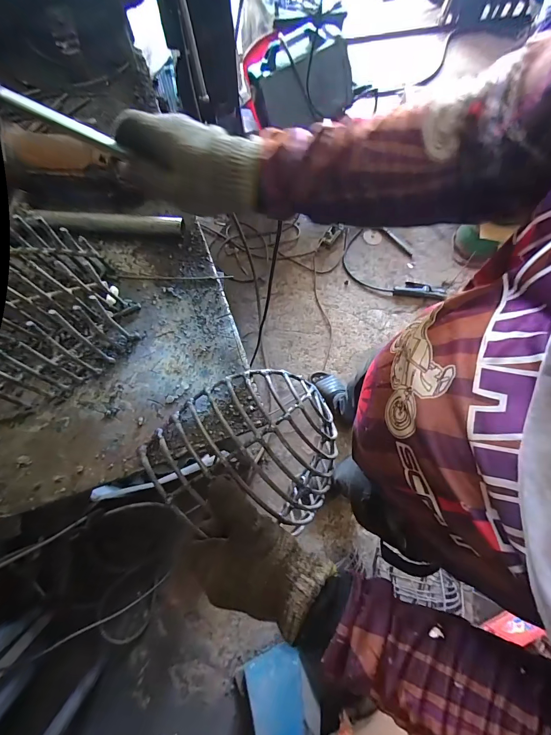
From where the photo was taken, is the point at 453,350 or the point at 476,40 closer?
the point at 453,350

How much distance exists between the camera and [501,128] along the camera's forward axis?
232 millimetres

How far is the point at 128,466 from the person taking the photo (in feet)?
1.096

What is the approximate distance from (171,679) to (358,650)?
1087 millimetres

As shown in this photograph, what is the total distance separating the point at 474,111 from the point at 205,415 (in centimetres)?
35.2

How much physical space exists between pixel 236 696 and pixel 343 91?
6.924ft

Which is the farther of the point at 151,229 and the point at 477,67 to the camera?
the point at 477,67

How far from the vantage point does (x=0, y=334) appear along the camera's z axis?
37.8 cm

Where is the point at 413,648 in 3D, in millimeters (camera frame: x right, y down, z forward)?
(106, 215, 251)

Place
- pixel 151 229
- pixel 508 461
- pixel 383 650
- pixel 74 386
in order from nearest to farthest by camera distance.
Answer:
pixel 508 461 → pixel 383 650 → pixel 74 386 → pixel 151 229

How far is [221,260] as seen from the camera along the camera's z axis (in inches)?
56.75

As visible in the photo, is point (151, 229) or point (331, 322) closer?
point (151, 229)

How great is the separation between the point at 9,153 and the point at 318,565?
56.4cm

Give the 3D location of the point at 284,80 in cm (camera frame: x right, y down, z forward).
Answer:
(3.3, -108.2, 123.6)

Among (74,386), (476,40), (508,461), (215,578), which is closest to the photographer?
(508,461)

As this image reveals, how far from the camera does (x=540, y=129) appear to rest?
0.704 ft

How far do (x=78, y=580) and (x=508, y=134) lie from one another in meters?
1.360

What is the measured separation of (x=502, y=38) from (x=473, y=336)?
2541mm

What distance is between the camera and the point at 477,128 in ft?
0.836

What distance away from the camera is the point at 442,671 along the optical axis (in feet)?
0.784

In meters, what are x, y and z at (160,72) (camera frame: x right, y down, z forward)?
(-0.419, -1.074, 1.195)

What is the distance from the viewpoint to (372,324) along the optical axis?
4.609ft

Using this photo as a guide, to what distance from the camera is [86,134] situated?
0.292 metres
